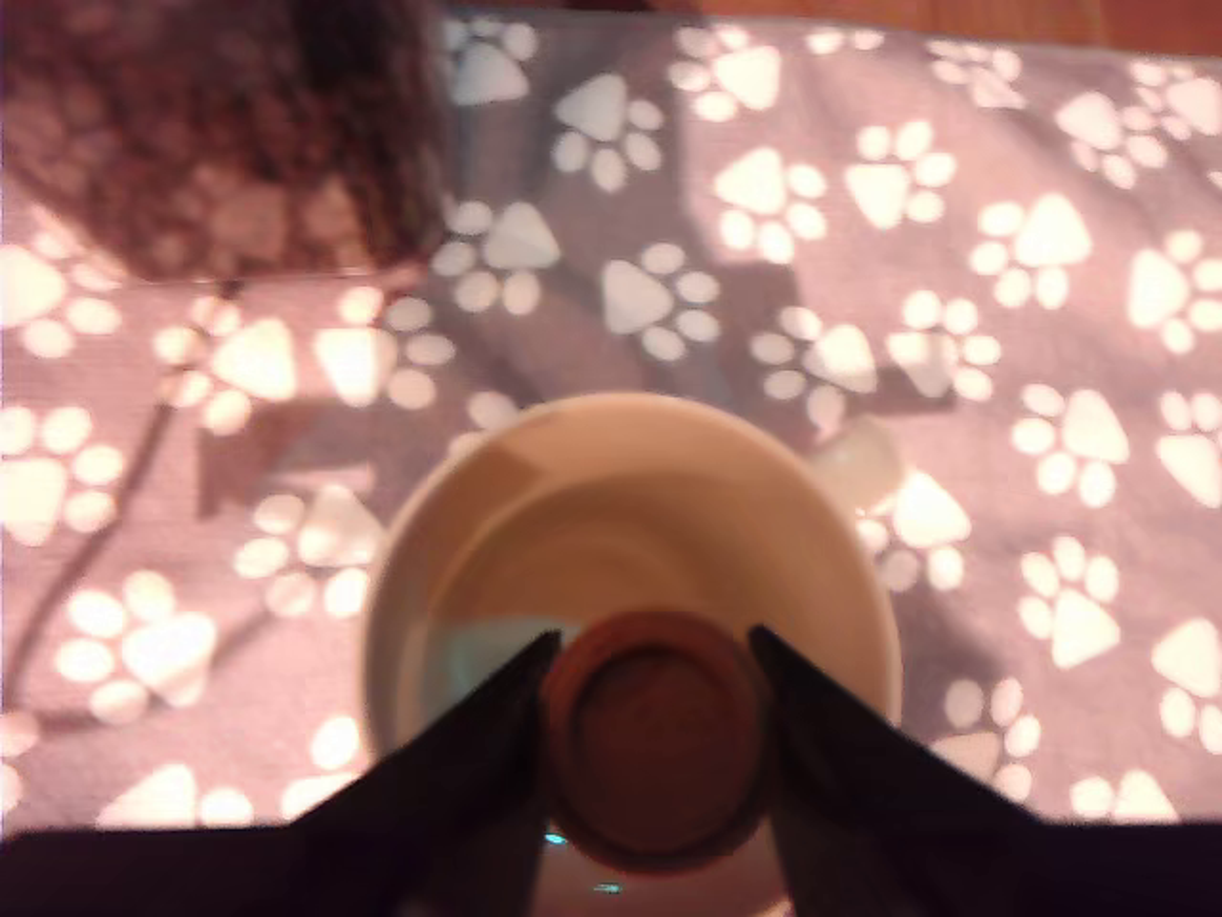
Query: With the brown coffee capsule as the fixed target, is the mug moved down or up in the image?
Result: down
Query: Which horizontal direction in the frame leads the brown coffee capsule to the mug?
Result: left
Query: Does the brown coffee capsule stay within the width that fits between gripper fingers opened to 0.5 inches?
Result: No.
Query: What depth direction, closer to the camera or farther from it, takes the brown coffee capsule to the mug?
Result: farther
